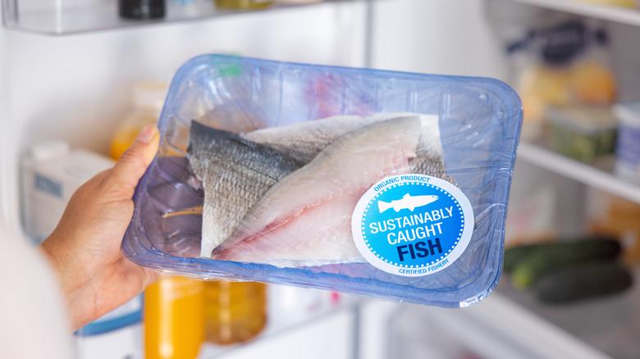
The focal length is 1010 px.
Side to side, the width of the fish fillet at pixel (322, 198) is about sixty-nine millimetres.
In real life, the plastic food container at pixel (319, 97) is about two hundred fifty-one millimetres long.
